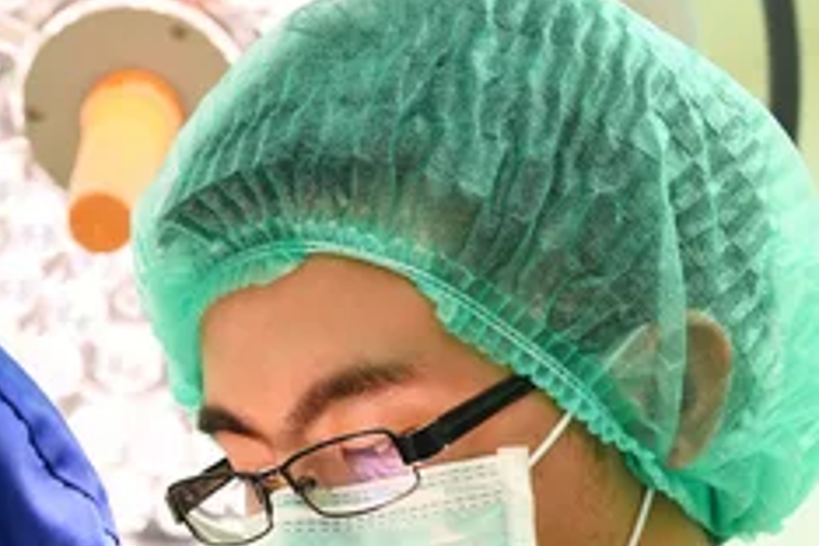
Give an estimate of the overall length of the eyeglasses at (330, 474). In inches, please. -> 5.3 in.
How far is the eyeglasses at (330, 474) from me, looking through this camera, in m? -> 1.547 m.
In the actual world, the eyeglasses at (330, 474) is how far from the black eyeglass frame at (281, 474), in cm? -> 1.8 cm.
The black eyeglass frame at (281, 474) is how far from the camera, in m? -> 1.549 m.
